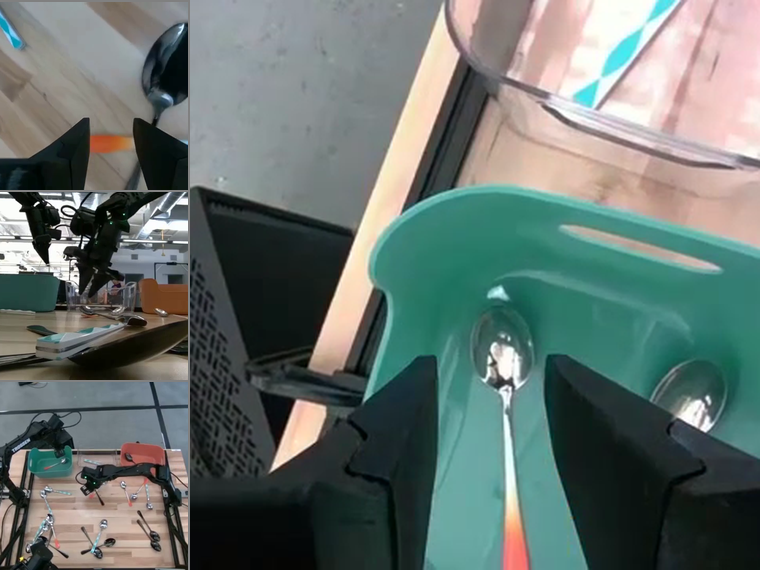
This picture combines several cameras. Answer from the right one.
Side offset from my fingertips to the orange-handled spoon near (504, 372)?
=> 2.1 cm to the right
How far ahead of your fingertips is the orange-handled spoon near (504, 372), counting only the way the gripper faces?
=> about 14.9 cm
